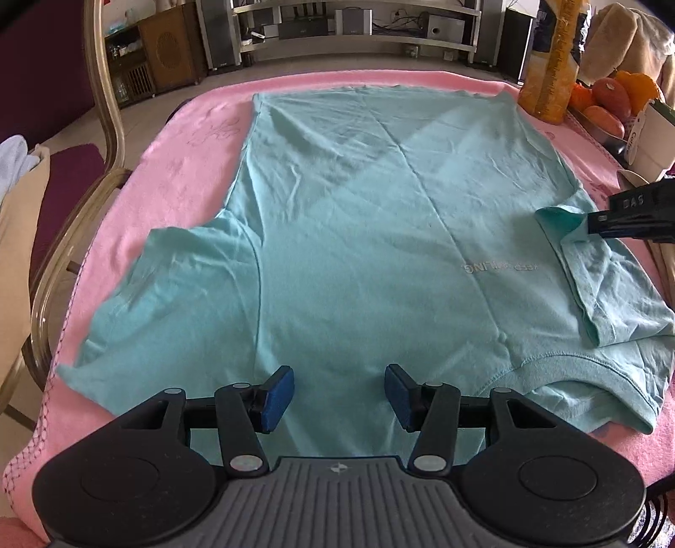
farther from viewpoint the pink blanket at (190,139) vs the surface at (224,442): the pink blanket at (190,139)
the teal T-shirt at (359,232) depth estimate: 21.8cm
further back: the surface at (267,139) or the surface at (111,225): the surface at (267,139)
camera depth of the tall yellow packet at (549,76): 31.0cm
the surface at (351,172) or the surface at (374,294) in front: the surface at (374,294)
farther from lens, the surface at (106,166) or the surface at (238,223): the surface at (106,166)
